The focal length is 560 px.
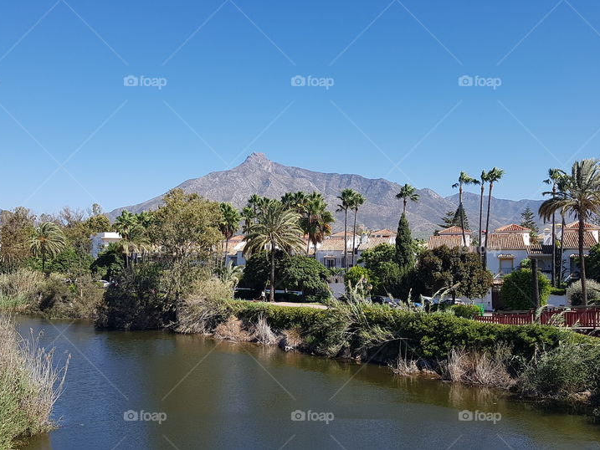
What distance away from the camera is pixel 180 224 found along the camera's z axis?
41.3m

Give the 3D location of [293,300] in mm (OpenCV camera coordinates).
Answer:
(-579, 6494, 47653)

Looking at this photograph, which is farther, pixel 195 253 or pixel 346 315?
pixel 195 253

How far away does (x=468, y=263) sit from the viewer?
3536 centimetres

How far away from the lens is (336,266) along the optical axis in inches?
3043

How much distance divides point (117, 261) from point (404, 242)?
1255 inches

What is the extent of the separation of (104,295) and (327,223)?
94.1 ft

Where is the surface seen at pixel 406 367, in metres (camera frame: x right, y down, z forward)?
(4.88, 6.56, 25.60)

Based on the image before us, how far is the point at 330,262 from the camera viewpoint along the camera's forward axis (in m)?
76.6

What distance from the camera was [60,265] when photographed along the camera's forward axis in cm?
6718

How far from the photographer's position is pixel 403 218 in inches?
2078

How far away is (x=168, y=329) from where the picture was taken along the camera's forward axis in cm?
4037

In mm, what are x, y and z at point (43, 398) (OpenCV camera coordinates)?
(-7672, 5186, 16556)

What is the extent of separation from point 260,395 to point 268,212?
23.7 m

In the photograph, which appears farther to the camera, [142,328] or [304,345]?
[142,328]

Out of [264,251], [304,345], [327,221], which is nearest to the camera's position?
[304,345]

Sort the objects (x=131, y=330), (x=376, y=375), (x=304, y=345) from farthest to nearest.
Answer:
1. (x=131, y=330)
2. (x=304, y=345)
3. (x=376, y=375)

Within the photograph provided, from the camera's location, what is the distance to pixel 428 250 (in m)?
37.2

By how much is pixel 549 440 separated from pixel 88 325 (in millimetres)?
35002

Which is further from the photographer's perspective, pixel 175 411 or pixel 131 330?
pixel 131 330

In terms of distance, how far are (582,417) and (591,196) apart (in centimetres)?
1497

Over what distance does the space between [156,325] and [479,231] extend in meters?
36.7

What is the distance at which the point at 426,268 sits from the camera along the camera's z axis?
36.2 meters
